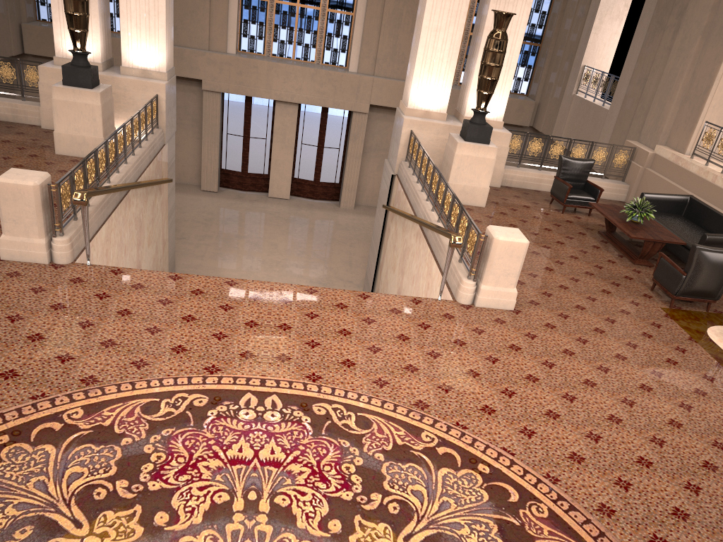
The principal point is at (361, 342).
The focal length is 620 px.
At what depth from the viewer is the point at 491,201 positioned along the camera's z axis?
414 inches

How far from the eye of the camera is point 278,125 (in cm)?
1708

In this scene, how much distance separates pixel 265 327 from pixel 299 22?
44.8 ft

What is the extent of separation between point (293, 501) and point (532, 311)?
13.2 ft

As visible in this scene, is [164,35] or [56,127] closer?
[56,127]

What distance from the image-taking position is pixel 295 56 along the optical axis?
16938mm

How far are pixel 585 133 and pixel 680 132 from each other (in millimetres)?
3906

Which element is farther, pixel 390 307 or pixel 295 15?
pixel 295 15

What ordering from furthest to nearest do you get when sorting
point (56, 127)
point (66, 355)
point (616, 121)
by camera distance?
point (616, 121) > point (56, 127) > point (66, 355)

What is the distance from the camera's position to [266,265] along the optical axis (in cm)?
1407

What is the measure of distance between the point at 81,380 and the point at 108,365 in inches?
10.3

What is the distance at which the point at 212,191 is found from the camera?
17.8m

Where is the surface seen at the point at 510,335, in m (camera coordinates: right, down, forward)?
(1.52, -0.07, 6.37)

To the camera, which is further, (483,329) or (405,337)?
(483,329)

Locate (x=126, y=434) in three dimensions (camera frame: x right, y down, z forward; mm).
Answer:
(-1611, 630, 4256)

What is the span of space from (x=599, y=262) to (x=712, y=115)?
4.25 m

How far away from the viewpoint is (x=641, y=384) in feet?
19.4

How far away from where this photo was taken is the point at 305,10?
16.4 meters

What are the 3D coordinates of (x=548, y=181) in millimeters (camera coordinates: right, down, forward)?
(3483, -2999, 11558)

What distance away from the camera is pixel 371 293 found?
6.72 m

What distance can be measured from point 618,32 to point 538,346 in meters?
12.2

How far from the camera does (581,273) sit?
26.9ft

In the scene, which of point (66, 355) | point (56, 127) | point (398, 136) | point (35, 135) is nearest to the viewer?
point (66, 355)
